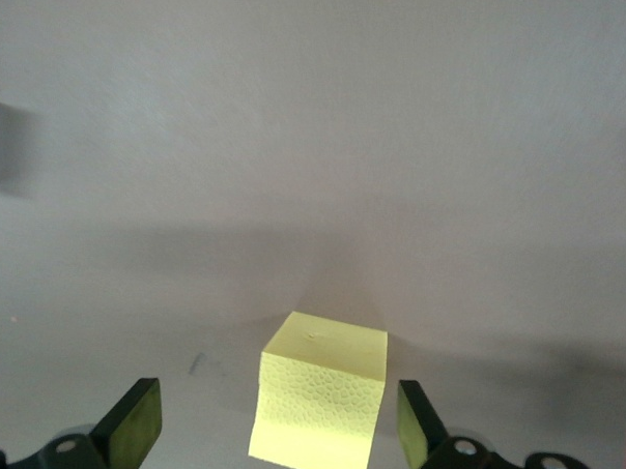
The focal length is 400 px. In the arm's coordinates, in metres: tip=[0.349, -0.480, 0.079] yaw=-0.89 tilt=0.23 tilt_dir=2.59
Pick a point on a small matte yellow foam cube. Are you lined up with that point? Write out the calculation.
Small matte yellow foam cube: at (322, 371)
Spot straight below the gripper: (291, 378)
Offset right in the image: about 0.015 m
Offset up in the image: about 0.006 m
Image right, in the arm's axes = (cos(yaw), sin(yaw)) = (cos(-0.89), sin(-0.89)) = (0.629, -0.777)
Image up, in the arm's axes = (-sin(yaw), cos(yaw)) = (0.777, 0.629)
Move = offset right * image right + offset up * image up = 0.015 * (0.629, -0.777) + 0.006 * (0.777, 0.629) = (0.014, -0.008) m
New position = tip + move = (0.349, -0.480) + (0.014, -0.008) = (0.363, -0.488) m
Length of the move = sqrt(0.014^2 + (-0.008)^2) = 0.016 m
Lined up (within 0.02 m)? 0.016 < 0.02, so yes
